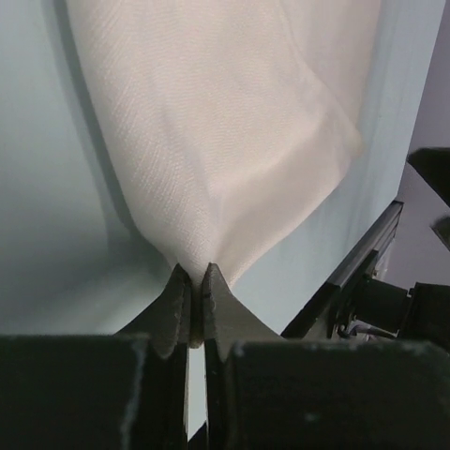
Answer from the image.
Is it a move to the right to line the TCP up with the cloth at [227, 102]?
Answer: yes
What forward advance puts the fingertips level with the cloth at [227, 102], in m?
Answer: Around 0.056 m to go.
